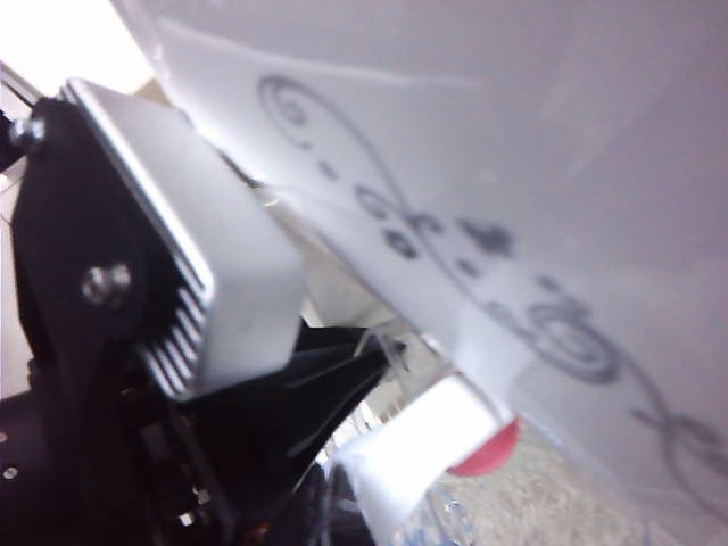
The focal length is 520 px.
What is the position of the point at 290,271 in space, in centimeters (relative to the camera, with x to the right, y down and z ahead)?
(-1.3, 0.0, 8.5)

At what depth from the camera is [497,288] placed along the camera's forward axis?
62 mm

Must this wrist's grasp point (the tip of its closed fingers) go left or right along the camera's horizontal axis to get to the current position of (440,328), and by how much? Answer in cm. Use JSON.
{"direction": "right", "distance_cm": 2.0}

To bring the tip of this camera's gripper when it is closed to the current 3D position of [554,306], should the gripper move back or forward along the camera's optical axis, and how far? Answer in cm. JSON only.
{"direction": "back", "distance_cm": 3.9}

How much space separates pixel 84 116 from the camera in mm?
92

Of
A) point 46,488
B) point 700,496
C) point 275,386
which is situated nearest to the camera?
point 700,496

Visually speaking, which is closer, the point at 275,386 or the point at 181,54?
the point at 181,54

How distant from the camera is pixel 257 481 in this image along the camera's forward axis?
12.9 cm

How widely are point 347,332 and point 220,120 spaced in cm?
10.7

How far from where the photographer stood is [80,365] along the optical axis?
0.10 meters

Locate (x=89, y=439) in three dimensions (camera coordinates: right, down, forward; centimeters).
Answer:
(-5.7, 3.4, 10.6)

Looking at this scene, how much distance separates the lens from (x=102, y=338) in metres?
0.09

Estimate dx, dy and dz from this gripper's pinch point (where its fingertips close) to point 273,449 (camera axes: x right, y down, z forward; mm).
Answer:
(-16, 9, 40)

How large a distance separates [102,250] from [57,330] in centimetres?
2.8

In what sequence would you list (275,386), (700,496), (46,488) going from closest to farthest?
(700,496) → (46,488) → (275,386)

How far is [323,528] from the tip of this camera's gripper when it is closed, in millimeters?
16

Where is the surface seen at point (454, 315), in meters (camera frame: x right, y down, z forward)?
(0.013, 0.007, 0.077)

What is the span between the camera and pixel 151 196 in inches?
3.19

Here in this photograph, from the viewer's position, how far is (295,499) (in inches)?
3.29

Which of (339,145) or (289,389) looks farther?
(289,389)

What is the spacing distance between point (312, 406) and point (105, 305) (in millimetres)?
85

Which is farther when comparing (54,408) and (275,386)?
(275,386)

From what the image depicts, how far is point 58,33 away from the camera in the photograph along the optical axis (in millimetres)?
247

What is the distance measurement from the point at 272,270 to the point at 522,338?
0.04 meters

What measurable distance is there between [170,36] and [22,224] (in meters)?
0.05

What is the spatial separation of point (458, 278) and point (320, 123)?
27 millimetres

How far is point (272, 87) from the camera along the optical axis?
0.221 ft
